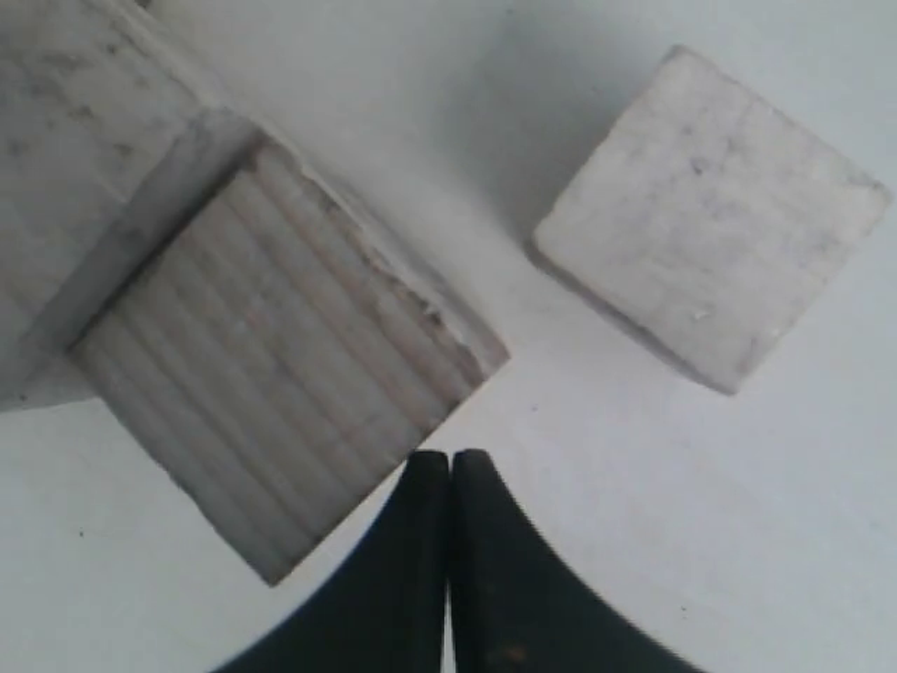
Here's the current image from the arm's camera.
Q: Width of the smallest cube please.
A: Roughly 1.6 inches
Q: How far from the camera would you say the smallest cube is?
A: Roughly 4.2 inches
